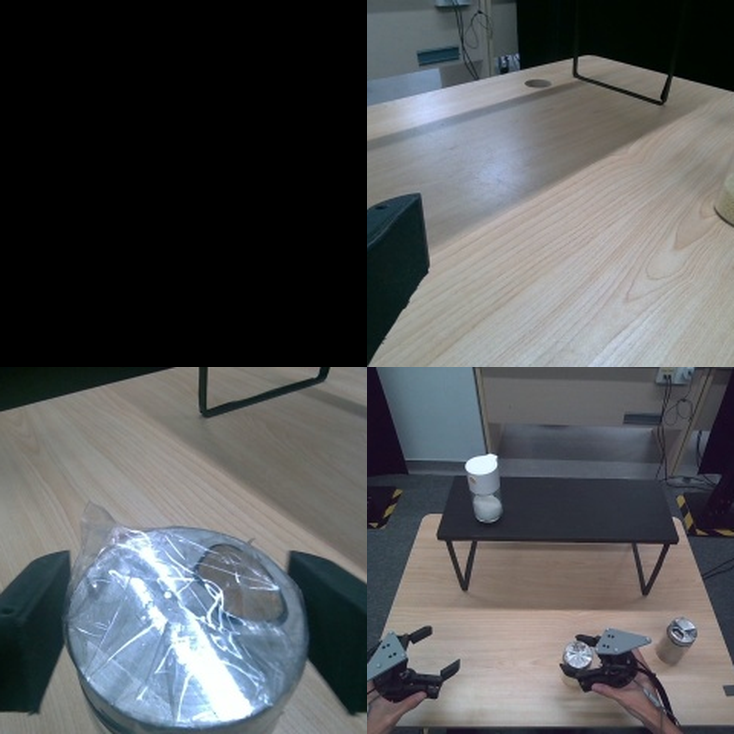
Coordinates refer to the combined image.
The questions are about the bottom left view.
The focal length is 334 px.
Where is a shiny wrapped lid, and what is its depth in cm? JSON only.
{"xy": [185, 620], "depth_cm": 7.8}
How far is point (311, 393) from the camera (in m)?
0.502
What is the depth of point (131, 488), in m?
0.363
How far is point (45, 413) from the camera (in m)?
0.512
